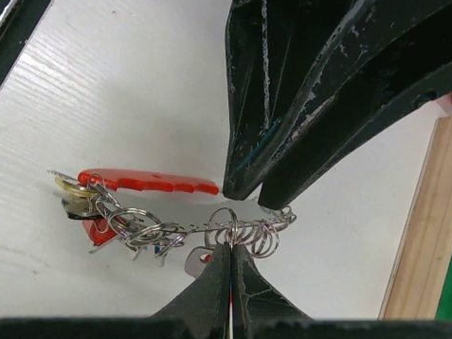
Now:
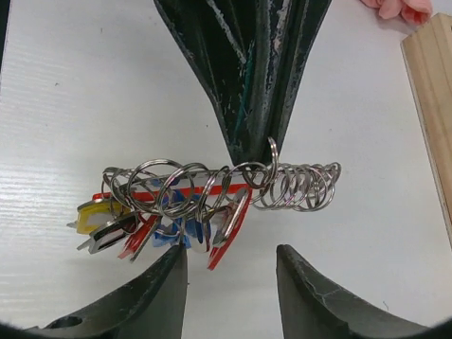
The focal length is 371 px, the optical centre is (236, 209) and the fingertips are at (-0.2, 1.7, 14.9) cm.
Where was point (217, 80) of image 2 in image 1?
[242, 121]
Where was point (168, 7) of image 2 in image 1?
[234, 39]
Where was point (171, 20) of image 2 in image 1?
[231, 52]
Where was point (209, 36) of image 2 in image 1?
[254, 83]
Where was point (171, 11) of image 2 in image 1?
[235, 44]
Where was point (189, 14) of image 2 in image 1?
[249, 52]
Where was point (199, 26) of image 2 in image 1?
[251, 68]
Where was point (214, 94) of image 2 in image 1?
[235, 129]
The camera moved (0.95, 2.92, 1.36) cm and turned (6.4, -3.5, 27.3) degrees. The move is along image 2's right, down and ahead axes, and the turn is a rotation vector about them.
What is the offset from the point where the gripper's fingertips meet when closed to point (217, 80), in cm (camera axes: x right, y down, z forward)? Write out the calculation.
Same point in image 1: (242, 121)
Lens distortion: small
Corrected for the turn = (242, 121) rotated by (-6.4, 3.5, -27.3) degrees = (233, 164)
Disparity in y = 164 − 80 = 84 px
Pixels from centre = 164 − 209 = -45 px
Depth = (focal length × move down − pixels from centre × move ahead) ÷ disparity = (371 × 2.92 − (-45) × 1.36) ÷ 84 = (1083.32 − (-61.2)) ÷ 84 = 1144.52 ÷ 84 = 13.6 cm
Right of the camera = (x − centre x) × depth ÷ focal length = (217 − 236) × 13.6 ÷ 371 = -0.7 cm
Down from the camera = (y − centre y) × depth ÷ focal length = (80 − 209) × 13.6 ÷ 371 = -4.7 cm
Offset = (right, down, depth) − fingertips = (-0.7, -4.7, 13.6) − (-0.2, 1.7, 14.9) = (-0.5, -6.4, -1.3) cm
Is that point where the fingertips would close? no
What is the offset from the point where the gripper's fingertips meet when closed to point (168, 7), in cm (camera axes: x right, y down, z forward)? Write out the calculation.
Same point in image 1: (234, 39)
Lens distortion: small
Corrected for the turn = (234, 39) rotated by (-6.4, 3.5, -27.3) degrees = (191, 100)
Disparity in y = 100 − 7 = 93 px
Pixels from centre = 100 − 209 = -109 px
Depth = (focal length × move down − pixels from centre × move ahead) ÷ disparity = (371 × 2.92 − (-109) × 1.36) ÷ 93 = (1083.32 − (-148.24)) ÷ 93 = 1231.56 ÷ 93 = 13.2 cm
Right of the camera = (x − centre x) × depth ÷ focal length = (168 − 236) × 13.2 ÷ 371 = -2.4 cm
Down from the camera = (y − centre y) × depth ÷ focal length = (7 − 209) × 13.2 ÷ 371 = -7.2 cm
Offset = (right, down, depth) − fingertips = (-2.4, -7.2, 13.2) − (-0.2, 1.7, 14.9) = (-2.2, -8.9, -1.7) cm
Is that point where the fingertips would close? no
